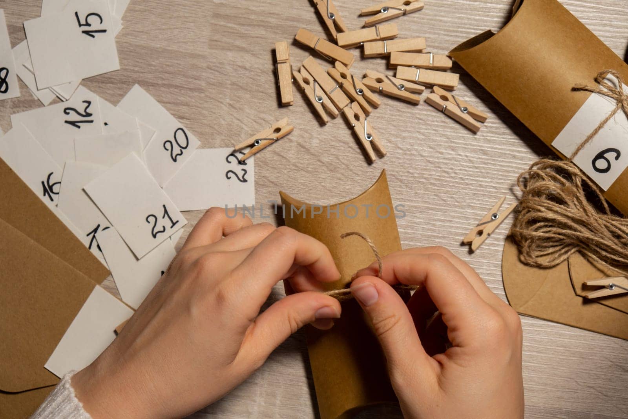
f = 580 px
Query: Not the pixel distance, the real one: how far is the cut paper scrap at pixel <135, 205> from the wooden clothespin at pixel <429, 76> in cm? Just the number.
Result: 18.3
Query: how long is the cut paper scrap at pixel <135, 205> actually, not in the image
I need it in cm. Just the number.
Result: 5.1
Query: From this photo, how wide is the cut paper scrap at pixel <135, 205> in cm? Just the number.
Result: 3.4
